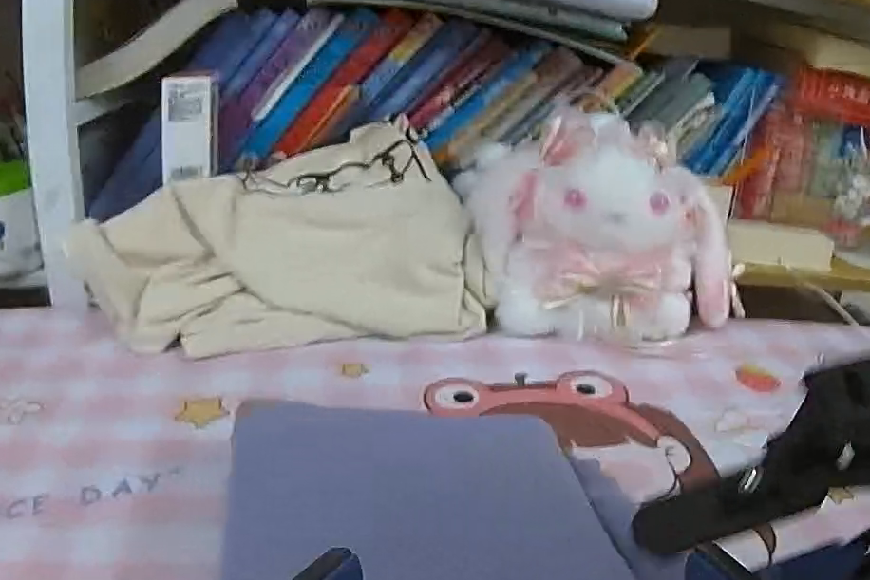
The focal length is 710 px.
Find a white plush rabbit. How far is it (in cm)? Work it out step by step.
Location: (609, 235)
Endpoints: (563, 108), (631, 343)
Span in the image = sqrt((631 - 563)^2 + (343 - 108)^2) = 245 px
Physical span: about 18.8 cm
Depth = focal length * physical span / span in the image = 710 * 18.8 / 245 = 54.5 cm
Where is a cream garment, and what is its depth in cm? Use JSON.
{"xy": [297, 256], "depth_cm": 51.4}
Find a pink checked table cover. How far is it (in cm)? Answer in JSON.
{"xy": [2, 493], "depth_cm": 32.0}
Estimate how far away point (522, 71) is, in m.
0.576
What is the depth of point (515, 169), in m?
0.522
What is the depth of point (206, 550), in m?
0.317
